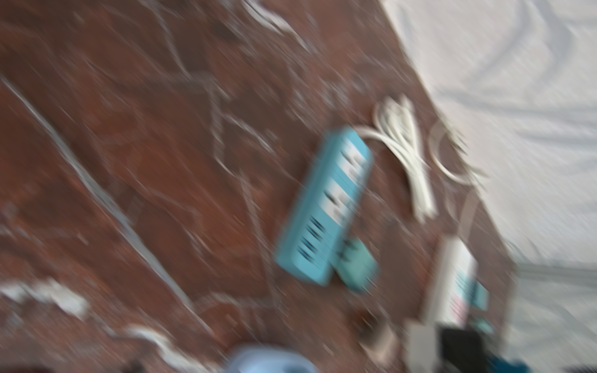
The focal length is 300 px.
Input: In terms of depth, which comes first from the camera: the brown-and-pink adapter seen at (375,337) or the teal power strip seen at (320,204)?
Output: The teal power strip
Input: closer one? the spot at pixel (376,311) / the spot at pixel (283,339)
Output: The spot at pixel (283,339)
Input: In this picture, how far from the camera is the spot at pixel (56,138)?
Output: 19 cm
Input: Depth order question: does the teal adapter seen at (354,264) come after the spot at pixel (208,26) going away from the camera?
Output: Yes
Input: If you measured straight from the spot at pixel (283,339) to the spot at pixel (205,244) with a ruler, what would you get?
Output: 13 cm
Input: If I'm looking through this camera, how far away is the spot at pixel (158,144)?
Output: 23 cm
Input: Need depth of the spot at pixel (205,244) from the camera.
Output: 25 cm
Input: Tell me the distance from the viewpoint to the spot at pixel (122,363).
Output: 20 cm
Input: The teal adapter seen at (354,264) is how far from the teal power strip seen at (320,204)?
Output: 9 cm
